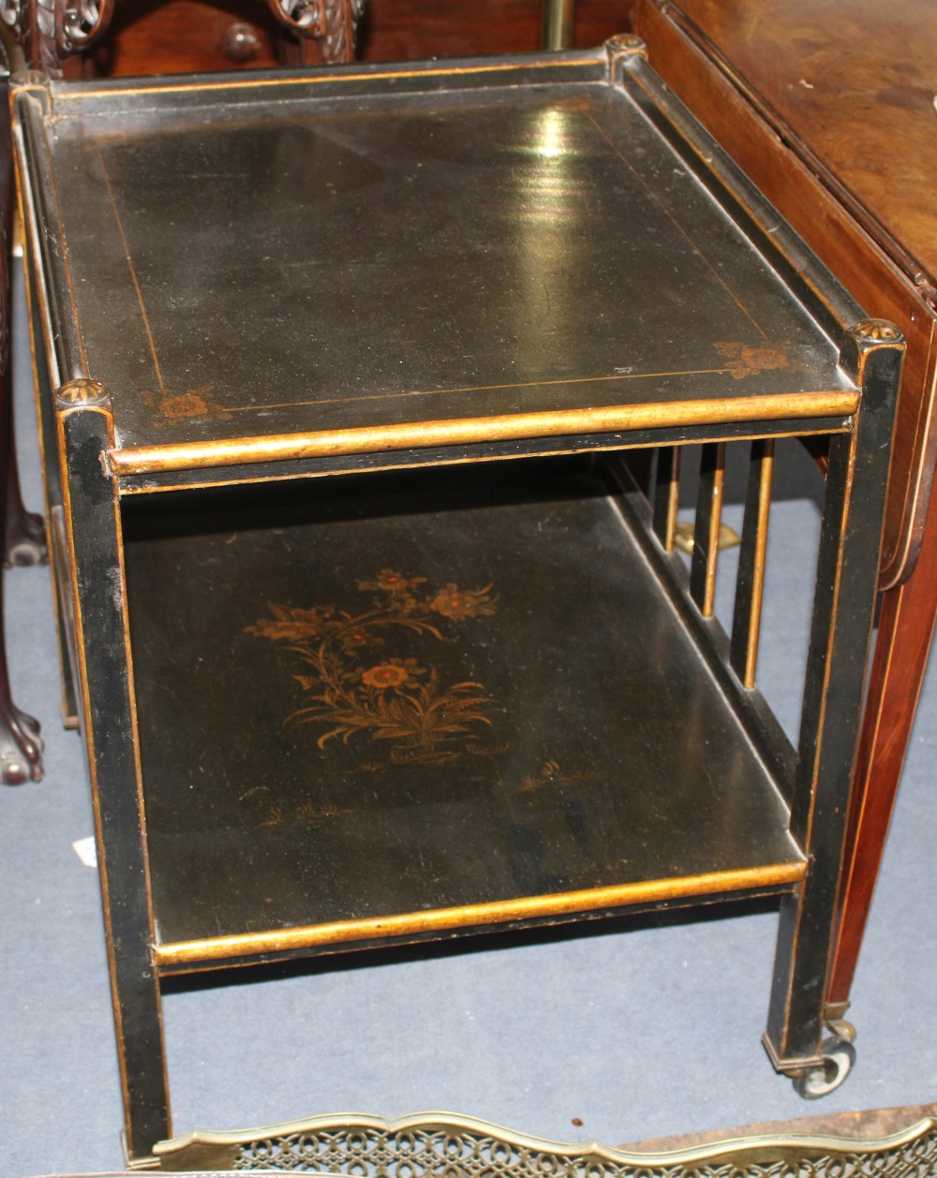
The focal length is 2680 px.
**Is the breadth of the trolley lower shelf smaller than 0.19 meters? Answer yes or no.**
No.

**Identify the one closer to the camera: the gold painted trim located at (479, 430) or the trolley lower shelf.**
The gold painted trim.

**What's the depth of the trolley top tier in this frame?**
1.80 meters.

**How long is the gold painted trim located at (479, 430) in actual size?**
0.45 meters.

